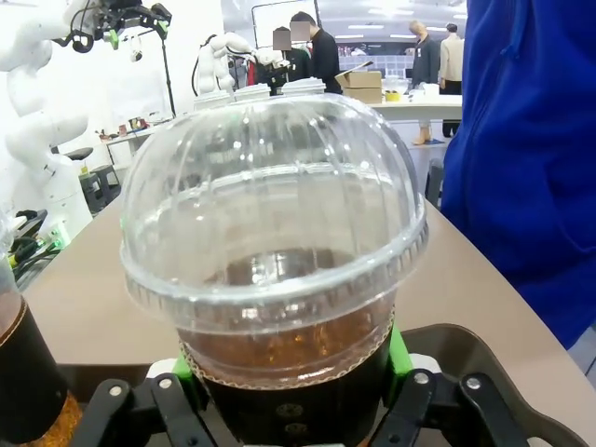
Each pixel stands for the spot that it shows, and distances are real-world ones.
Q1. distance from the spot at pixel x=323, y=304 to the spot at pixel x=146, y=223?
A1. 49mm or so.

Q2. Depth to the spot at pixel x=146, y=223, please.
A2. Close to 81mm.

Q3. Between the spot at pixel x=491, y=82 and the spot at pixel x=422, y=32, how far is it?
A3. About 4701mm.

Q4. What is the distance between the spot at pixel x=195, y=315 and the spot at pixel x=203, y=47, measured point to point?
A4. Around 2541mm.

